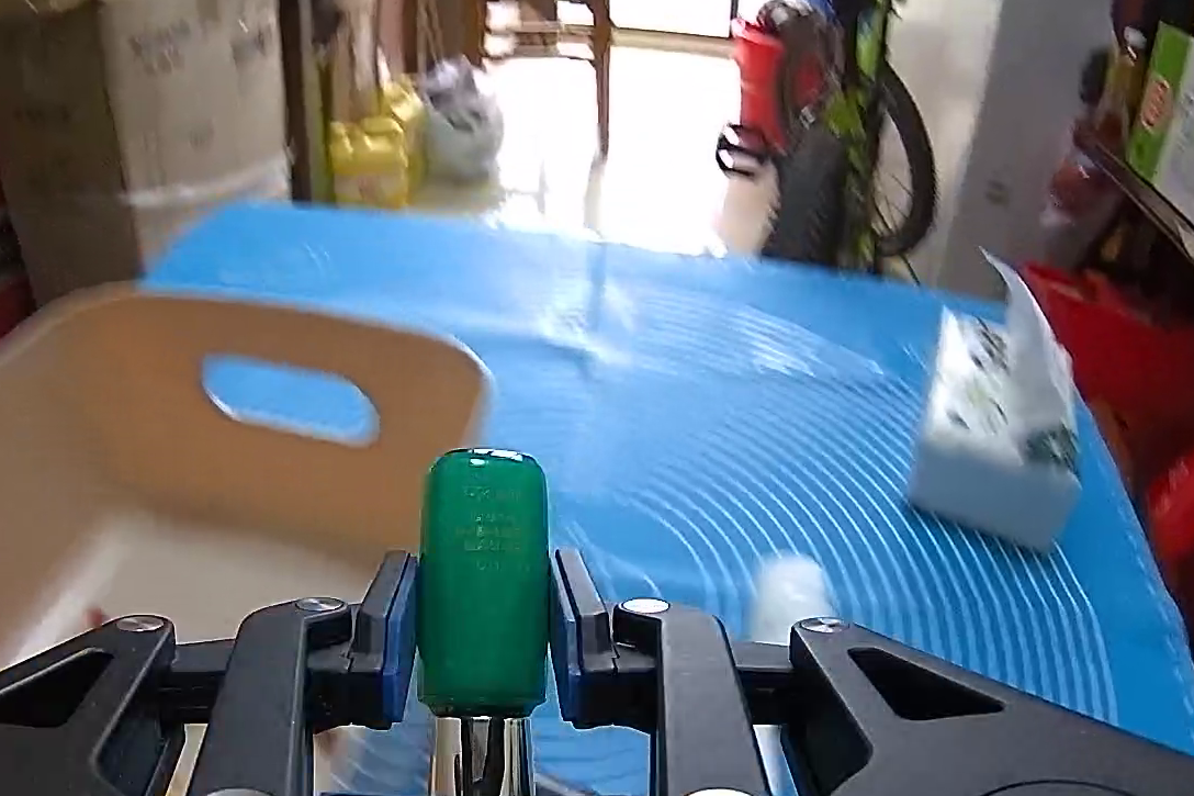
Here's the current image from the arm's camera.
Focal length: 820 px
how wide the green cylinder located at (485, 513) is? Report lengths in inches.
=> Approximately 0.8 inches.
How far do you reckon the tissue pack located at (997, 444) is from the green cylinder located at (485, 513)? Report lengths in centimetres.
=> Approximately 35.1 centimetres.
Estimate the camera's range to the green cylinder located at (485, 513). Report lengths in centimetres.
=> Approximately 12.6 centimetres.
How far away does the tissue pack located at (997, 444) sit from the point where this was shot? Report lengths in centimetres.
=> Approximately 36.1 centimetres.
